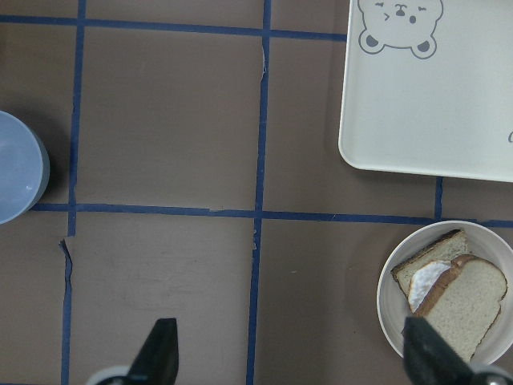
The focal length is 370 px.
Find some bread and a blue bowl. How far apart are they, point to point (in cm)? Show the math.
Bread: pixel (451, 245), depth ≈ 48.0 cm
Blue bowl: pixel (24, 156), depth ≈ 46.5 cm
Offset in the image plane ≈ 55.5 cm
Depth offset = 48.0 − 46.5 = 1.5 cm
Straight-line distance = √(offset in the image plane² + depth offset²) = √(55.5² + 1.5²) = 55.5 cm
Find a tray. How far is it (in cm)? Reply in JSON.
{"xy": [428, 94], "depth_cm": 49.3}
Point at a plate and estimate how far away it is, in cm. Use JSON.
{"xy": [486, 245], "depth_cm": 48.7}
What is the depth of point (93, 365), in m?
0.481
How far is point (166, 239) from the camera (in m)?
0.483
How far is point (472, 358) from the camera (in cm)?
49.0
